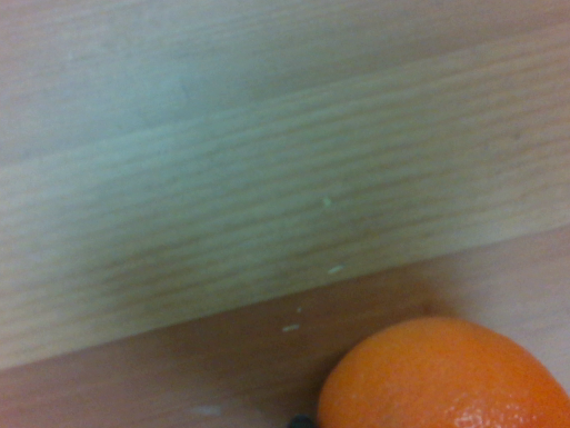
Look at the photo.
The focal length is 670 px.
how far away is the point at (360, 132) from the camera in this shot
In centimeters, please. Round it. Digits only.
13
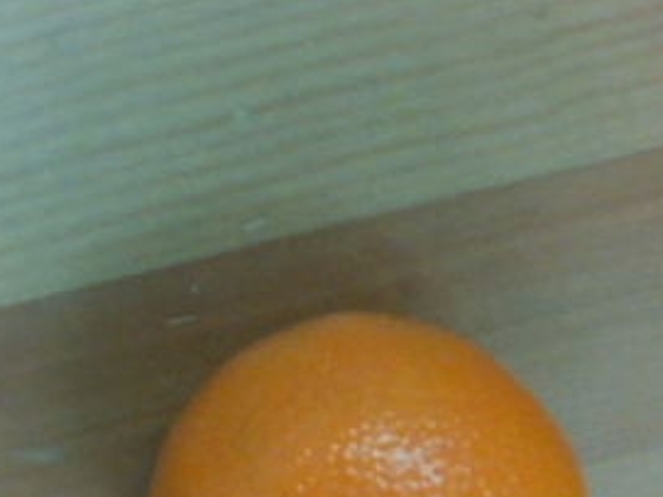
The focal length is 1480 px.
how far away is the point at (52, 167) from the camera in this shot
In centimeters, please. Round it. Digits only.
19
